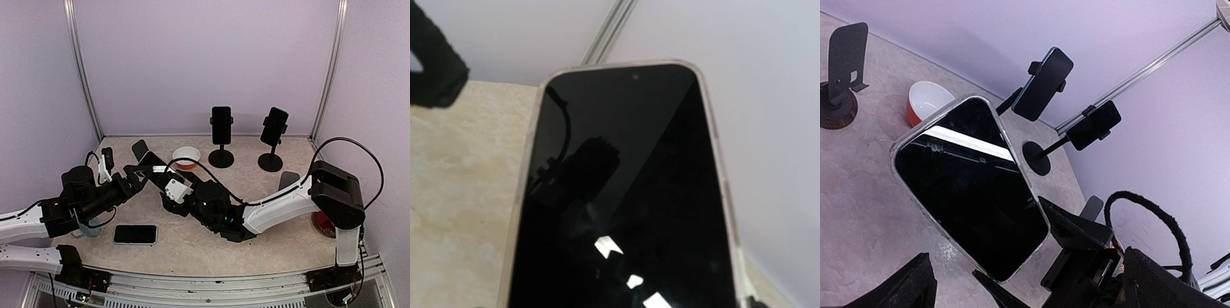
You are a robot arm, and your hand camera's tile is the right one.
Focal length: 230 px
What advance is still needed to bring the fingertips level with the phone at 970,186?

5.7 cm forward.

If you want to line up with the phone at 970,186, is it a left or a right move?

Confirmed: left.

